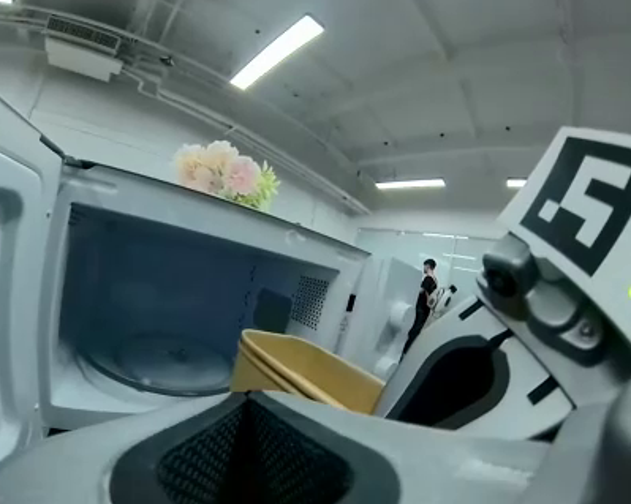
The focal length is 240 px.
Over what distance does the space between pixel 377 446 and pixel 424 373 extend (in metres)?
0.08

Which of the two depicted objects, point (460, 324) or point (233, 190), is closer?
point (460, 324)

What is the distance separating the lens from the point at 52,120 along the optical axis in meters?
1.61

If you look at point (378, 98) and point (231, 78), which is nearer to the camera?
point (231, 78)

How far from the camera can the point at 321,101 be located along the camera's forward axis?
11.555 ft

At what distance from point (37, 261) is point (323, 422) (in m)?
0.19

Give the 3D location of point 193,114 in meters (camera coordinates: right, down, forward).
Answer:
(-1.524, -1.909, 2.720)

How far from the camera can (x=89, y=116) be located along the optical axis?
193.5 centimetres

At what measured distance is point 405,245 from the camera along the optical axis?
4931 mm

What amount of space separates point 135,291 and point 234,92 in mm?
3548

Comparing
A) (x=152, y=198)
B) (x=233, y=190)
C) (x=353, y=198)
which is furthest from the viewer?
(x=353, y=198)

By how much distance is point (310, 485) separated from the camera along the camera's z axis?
0.196 feet

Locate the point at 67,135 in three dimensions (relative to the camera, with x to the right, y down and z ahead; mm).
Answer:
(-2855, -1565, 1772)

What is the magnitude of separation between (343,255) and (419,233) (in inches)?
197.24

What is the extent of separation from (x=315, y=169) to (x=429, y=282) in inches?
103.58

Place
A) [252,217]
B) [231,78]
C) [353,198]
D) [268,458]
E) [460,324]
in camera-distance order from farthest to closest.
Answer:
[353,198] > [231,78] > [252,217] > [460,324] > [268,458]

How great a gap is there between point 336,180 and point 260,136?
179.3cm

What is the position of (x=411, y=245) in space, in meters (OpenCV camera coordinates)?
(1.935, -0.142, 4.857)

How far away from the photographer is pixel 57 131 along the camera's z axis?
1676 mm

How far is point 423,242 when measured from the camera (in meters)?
4.76

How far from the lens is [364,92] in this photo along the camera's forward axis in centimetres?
323.1

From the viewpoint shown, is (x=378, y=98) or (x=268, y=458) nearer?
(x=268, y=458)

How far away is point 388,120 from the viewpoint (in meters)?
3.75
